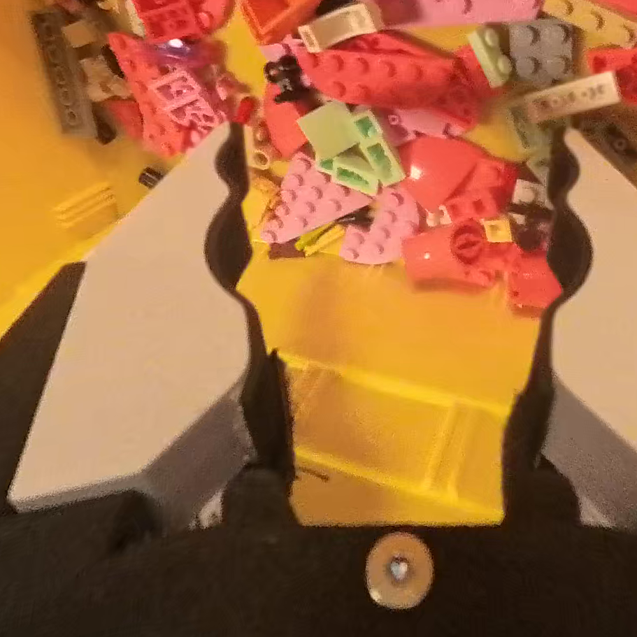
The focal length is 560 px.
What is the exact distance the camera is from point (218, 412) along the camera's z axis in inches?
2.94

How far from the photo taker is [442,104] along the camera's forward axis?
15.0 cm

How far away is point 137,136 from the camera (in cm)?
22.0

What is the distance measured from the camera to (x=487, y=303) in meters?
0.182

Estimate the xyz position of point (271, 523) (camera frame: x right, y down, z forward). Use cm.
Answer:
(-0.4, 1.9, 6.4)

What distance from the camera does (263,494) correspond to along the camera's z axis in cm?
6.6

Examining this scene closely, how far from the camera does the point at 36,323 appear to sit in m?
0.088

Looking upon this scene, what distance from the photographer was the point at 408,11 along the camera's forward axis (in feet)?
0.446

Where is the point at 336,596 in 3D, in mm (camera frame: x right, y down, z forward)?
(2, 23, 56)

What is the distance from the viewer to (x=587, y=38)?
0.123m

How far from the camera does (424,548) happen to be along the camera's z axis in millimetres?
58

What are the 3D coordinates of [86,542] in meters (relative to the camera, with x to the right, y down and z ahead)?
(-0.022, 0.020, 0.066)
